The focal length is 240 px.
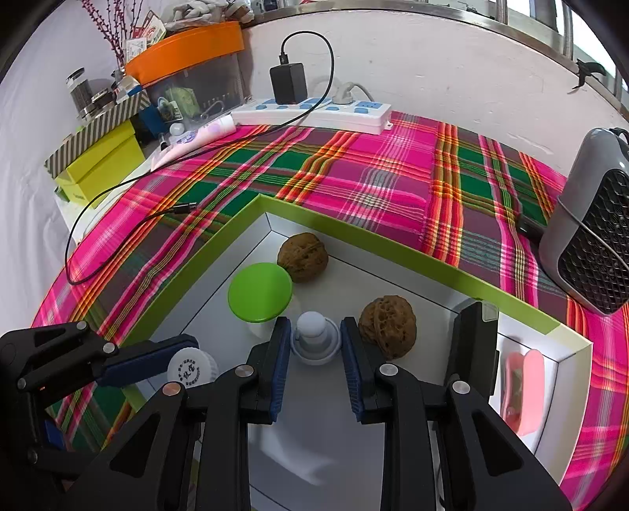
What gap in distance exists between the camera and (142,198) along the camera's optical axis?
24.9cm

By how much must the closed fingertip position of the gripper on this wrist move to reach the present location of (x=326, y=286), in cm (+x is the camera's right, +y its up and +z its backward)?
(0.7, 2.3, -1.7)

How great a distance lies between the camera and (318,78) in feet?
1.259

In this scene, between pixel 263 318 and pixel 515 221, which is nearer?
pixel 263 318

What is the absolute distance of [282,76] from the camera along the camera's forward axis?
271 mm

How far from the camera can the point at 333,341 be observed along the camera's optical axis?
11.1 centimetres

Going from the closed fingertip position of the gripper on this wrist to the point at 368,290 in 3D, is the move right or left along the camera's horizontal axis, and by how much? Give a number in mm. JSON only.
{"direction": "right", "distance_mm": 32}

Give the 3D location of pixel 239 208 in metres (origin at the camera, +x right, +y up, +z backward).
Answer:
(-0.064, 0.048, -0.200)

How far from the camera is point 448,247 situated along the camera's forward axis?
155mm

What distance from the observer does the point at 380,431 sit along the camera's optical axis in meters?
0.094

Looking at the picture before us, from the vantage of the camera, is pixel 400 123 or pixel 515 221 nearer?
pixel 515 221

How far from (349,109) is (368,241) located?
9.53 inches

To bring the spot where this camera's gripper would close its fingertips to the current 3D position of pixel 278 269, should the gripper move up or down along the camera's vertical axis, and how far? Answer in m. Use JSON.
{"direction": "up", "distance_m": 0.034}

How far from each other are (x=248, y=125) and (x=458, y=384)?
16.30 inches

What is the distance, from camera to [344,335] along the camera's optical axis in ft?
0.337

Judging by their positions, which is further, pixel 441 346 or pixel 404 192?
pixel 404 192

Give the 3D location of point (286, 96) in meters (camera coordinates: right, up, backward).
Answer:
(-0.039, 0.250, -0.299)

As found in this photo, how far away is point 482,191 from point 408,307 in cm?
17.9

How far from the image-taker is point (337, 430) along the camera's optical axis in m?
0.097

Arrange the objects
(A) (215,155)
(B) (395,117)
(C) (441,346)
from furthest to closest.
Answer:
(B) (395,117)
(A) (215,155)
(C) (441,346)

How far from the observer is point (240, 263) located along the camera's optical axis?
0.163 metres

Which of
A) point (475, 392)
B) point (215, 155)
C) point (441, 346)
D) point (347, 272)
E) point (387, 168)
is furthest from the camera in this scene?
point (215, 155)

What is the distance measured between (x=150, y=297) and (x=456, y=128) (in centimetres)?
44.3

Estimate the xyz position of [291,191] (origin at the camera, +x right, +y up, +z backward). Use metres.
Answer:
(-0.019, 0.064, -0.207)

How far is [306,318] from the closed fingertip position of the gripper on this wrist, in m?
0.031

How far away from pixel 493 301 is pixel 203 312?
17.1 cm

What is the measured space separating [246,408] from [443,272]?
10.6 cm
